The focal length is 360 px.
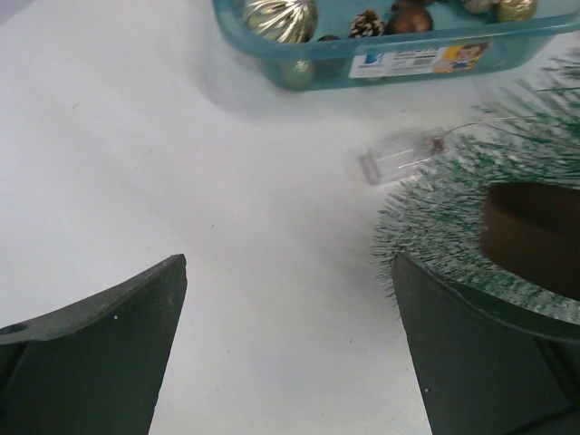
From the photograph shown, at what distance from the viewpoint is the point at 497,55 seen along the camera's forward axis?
13.79 inches

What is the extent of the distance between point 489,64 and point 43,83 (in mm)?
502

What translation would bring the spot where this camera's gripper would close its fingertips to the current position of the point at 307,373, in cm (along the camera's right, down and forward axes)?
(1.4, 10.7, 13.8)

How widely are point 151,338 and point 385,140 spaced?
1.015 feet

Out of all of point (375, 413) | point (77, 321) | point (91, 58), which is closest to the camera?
point (77, 321)

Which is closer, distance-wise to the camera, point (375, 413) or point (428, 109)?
point (375, 413)

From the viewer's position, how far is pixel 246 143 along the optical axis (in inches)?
14.52

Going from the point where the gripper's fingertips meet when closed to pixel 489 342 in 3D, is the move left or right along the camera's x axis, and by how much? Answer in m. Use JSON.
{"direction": "right", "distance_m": 0.045}

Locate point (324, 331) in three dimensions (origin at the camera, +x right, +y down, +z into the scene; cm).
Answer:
(2.7, 9.4, 29.8)

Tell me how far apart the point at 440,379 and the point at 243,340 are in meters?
0.222

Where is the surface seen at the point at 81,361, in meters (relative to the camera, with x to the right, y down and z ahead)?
(-0.046, 0.030, 0.076)

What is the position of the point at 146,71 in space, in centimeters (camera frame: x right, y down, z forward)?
(-17.2, -17.5, 41.2)

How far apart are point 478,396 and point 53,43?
55.7cm

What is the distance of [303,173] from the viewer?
1.158 feet

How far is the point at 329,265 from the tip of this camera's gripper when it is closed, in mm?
174

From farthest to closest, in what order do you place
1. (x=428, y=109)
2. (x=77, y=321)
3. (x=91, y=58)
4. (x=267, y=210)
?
(x=91, y=58) → (x=428, y=109) → (x=267, y=210) → (x=77, y=321)

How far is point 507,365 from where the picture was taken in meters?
0.071

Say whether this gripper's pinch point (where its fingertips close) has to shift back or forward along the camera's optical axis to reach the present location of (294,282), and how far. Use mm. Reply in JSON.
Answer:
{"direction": "forward", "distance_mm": 166}

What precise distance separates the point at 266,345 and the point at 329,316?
58 mm

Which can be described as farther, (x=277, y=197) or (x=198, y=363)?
(x=277, y=197)

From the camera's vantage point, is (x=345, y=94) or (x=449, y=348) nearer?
(x=449, y=348)

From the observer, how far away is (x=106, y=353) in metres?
0.086

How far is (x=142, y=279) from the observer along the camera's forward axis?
0.374ft

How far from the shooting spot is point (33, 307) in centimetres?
32.0

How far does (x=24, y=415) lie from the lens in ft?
0.207

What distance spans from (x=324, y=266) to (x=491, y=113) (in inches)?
9.40

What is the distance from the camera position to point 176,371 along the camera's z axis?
0.964ft
